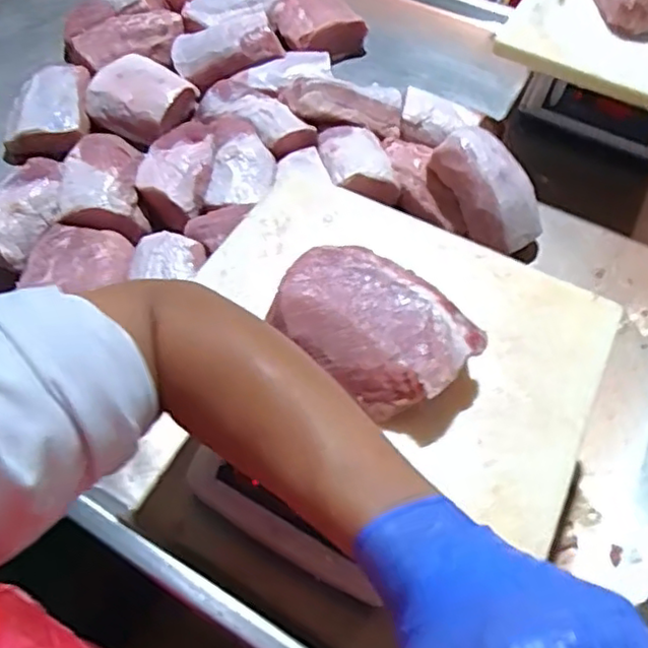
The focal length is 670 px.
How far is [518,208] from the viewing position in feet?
2.81

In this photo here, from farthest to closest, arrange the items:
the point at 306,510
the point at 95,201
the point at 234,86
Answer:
the point at 234,86 → the point at 95,201 → the point at 306,510

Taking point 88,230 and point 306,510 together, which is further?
point 88,230

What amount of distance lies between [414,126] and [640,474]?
1.741 feet

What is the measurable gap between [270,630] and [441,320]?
1.031 feet

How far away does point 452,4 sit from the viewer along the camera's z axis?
4.022ft

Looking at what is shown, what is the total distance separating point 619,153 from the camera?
1.03m

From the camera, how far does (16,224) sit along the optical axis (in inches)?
32.03

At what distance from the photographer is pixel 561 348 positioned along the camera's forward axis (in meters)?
0.65

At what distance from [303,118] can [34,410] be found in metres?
0.71

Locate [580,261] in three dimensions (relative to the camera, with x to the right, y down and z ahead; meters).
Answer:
(0.343, -0.085, 0.924)

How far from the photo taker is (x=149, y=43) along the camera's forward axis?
1.03 metres

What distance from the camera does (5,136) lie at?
3.137 ft

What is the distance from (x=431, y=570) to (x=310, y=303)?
31.8 cm

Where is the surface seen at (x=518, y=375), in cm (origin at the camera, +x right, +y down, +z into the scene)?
(17.3, 4.5, 62.1)

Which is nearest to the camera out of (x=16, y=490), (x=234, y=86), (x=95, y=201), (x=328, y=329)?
(x=16, y=490)

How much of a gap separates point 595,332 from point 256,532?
0.38 m

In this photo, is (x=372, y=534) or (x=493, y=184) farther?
(x=493, y=184)

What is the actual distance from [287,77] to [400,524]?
2.797 ft

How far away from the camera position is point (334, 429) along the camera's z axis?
1.134 ft

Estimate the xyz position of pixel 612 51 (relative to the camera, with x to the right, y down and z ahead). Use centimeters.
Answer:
(38.8, -36.7, 90.4)

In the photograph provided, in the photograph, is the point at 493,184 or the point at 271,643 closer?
the point at 271,643

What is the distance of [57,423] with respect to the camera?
314mm
